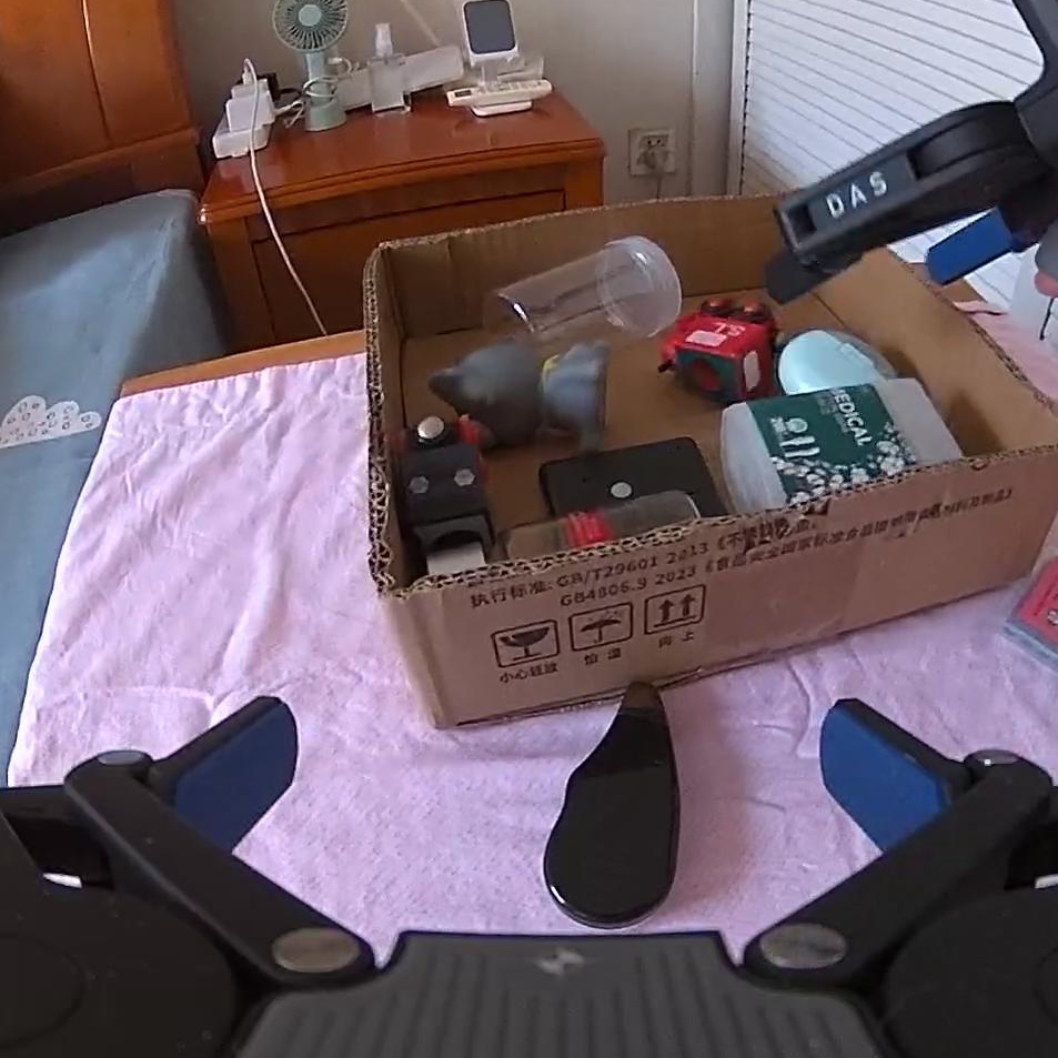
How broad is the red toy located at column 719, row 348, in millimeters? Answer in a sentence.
The red toy located at column 719, row 348 is approximately 53 mm in width.
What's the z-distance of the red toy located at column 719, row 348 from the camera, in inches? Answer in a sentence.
The distance from the camera to the red toy located at column 719, row 348 is 14 in.
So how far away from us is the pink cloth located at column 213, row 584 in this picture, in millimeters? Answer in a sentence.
The depth of the pink cloth located at column 213, row 584 is 336 mm.
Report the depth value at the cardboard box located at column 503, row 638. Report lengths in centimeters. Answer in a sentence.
The distance between the lens and the cardboard box located at column 503, row 638 is 25 cm.
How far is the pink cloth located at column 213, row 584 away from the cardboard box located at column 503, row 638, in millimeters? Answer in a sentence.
As the crow flies, the pink cloth located at column 213, row 584 to the cardboard box located at column 503, row 638 is 159 mm.
